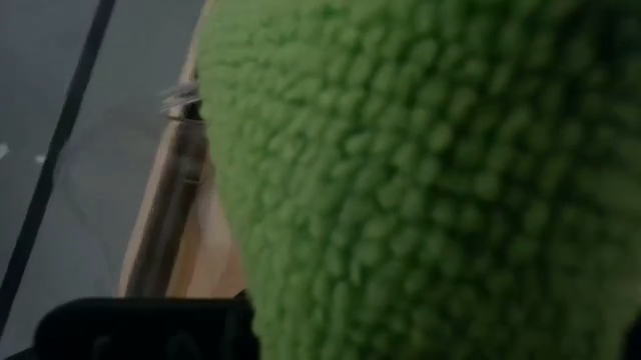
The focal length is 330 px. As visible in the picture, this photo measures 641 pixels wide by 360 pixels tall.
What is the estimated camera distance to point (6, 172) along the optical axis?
1197 mm

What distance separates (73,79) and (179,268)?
1.339 meters

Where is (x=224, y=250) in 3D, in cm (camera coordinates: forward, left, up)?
(23.5, 7.1, -4.9)

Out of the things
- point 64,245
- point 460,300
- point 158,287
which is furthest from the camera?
point 64,245

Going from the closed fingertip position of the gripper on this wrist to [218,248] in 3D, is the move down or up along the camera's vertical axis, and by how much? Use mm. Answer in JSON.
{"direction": "down", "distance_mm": 29}

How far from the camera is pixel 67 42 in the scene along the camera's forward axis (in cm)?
124.2

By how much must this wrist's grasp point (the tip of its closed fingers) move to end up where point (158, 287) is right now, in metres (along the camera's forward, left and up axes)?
(0.124, 0.130, -0.057)

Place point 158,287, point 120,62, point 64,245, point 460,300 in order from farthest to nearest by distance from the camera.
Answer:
1. point 64,245
2. point 120,62
3. point 158,287
4. point 460,300

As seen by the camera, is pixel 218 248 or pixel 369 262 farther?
pixel 218 248

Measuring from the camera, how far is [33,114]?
3.991ft

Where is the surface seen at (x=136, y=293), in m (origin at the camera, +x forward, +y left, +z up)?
(0.227, 0.132, -0.078)

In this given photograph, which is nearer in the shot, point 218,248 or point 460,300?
point 460,300

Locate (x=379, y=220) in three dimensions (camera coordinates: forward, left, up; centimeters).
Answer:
(5.1, -0.9, -0.6)

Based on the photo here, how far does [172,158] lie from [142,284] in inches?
3.63

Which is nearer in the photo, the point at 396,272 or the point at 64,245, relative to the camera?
the point at 396,272

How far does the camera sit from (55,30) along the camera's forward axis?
4.117 feet

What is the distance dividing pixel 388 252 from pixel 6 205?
1.632 m

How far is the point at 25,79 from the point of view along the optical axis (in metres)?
1.241

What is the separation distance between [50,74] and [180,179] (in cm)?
143.7

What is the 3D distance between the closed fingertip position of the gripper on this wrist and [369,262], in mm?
59

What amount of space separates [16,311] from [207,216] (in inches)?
55.24

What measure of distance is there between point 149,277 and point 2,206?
1422 mm

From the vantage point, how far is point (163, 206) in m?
0.228

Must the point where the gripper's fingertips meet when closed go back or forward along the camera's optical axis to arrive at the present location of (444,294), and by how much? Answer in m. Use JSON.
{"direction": "back", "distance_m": 0.062}

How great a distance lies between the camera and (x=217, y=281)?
0.765 feet

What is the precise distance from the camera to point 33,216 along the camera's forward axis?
116.5 centimetres

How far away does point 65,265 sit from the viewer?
1.127 metres
